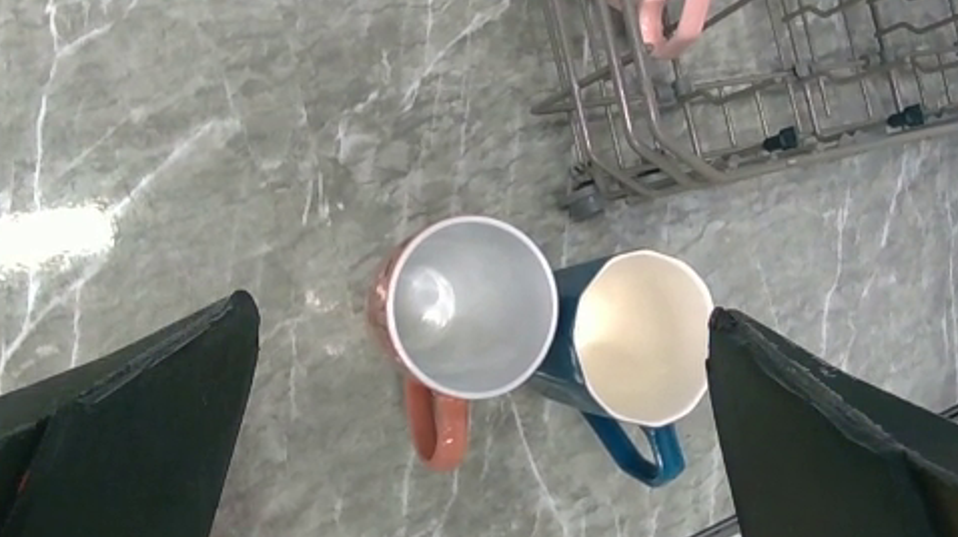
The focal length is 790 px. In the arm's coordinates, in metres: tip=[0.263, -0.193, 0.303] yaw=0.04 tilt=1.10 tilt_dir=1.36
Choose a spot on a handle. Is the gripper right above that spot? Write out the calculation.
Handle: at (437, 417)
Spot straight below the gripper: (263, 341)
Gap right in the picture ~ 0.070 m
Gap up in the picture ~ -0.035 m
Picture right, in the arm's axes = (cos(yaw), sin(yaw)) = (cos(0.04), sin(0.04)) = (0.999, 0.040)
Picture up, in the arm's axes = (-sin(yaw), cos(yaw)) = (-0.040, 0.999)
Move = gap right * picture right + gap up * picture up = 0.070 * (0.999, 0.040) + (-0.035) * (-0.040, 0.999) = (0.071, -0.032) m
Target = tip + move = (0.263, -0.193) + (0.071, -0.032) = (0.334, -0.225) m
Distance to move = sqrt(0.071**2 + (-0.032)**2) = 0.078 m
Lined up (within 0.02 m)? 0.078 >= 0.02, so no
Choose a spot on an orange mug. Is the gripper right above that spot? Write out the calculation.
Orange mug: at (463, 303)
Spot straight below the gripper: (263, 341)
Gap right in the picture ~ 0.104 m
Gap up in the picture ~ 0.023 m
Picture right, in the arm's axes = (cos(yaw), sin(yaw)) = (cos(0.04), sin(0.04)) = (0.999, 0.040)
Picture up, in the arm's axes = (-sin(yaw), cos(yaw)) = (-0.040, 0.999)
Move = gap right * picture right + gap up * picture up = 0.104 * (0.999, 0.040) + 0.023 * (-0.040, 0.999) = (0.103, 0.027) m
Target = tip + move = (0.263, -0.193) + (0.103, 0.027) = (0.366, -0.166) m
Distance to move = sqrt(0.103**2 + 0.027**2) = 0.106 m
Lined up (within 0.02 m)? 0.106 >= 0.02, so no
